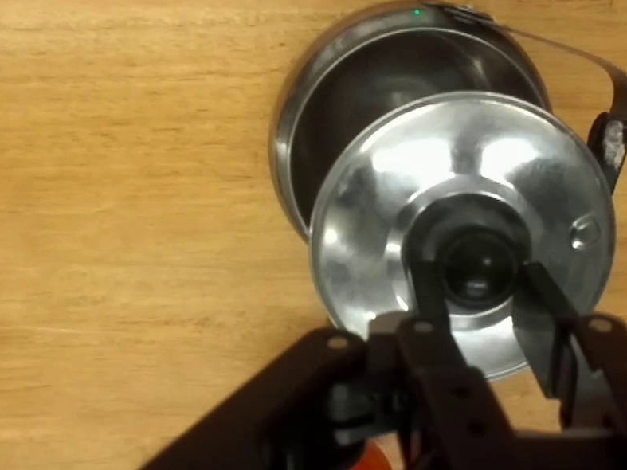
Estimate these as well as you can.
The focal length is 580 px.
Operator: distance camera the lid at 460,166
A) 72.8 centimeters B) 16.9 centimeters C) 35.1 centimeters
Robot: B)
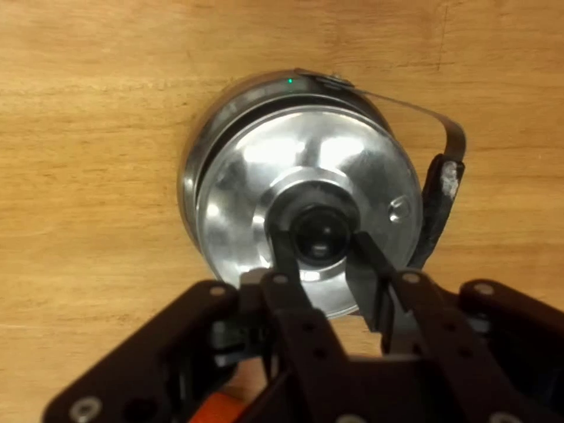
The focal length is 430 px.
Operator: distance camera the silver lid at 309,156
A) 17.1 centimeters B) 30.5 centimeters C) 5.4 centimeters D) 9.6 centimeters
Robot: A)
